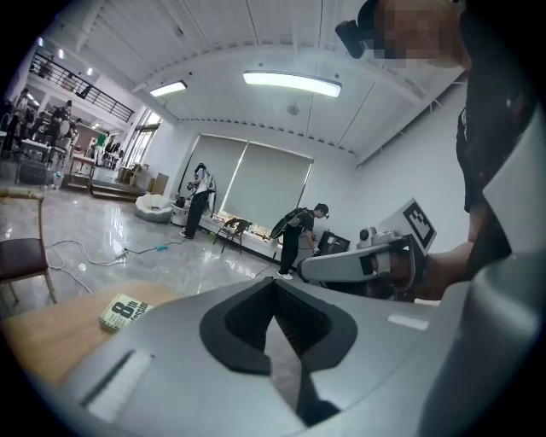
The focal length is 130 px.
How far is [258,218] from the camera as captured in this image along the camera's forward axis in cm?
301.6

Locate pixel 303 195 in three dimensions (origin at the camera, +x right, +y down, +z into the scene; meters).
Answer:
(0.706, -0.478, 2.819)

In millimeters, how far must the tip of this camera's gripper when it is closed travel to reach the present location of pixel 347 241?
2098

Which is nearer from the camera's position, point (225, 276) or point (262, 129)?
point (225, 276)

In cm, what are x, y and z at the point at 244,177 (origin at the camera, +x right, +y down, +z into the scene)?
(-67.9, -97.4, 308.1)

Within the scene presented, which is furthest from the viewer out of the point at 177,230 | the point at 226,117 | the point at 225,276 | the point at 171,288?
the point at 226,117

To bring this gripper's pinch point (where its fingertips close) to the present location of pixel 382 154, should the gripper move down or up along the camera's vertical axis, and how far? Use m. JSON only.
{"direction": "up", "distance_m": 1.159}

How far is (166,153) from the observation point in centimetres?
319.9

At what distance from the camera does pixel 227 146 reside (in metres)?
3.190

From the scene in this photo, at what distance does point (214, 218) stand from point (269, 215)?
1329 millimetres

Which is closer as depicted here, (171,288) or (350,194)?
(171,288)

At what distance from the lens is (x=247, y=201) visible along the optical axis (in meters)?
3.051

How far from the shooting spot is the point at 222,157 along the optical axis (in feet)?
10.484

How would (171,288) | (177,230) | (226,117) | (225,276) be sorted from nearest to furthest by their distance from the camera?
(171,288) → (225,276) → (177,230) → (226,117)

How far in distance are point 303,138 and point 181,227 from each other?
140.82 inches

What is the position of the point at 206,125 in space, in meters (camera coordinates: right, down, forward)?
(-1.941, -2.674, 3.098)

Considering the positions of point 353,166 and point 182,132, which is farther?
point 182,132

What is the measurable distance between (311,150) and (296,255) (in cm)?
240.4

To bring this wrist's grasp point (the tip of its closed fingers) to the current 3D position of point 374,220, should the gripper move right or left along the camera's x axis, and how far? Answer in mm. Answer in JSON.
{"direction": "right", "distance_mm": 1587}

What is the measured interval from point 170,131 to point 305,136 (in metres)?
4.408

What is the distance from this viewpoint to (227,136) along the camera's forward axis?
3093mm

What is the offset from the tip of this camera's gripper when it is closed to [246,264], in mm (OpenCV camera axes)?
(-465, 831, 2155)

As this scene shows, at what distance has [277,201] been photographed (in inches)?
116.90

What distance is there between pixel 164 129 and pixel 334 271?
588.8cm

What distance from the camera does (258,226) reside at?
301.7 centimetres

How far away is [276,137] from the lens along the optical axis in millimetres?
2906

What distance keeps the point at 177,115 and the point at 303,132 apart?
12.916 feet
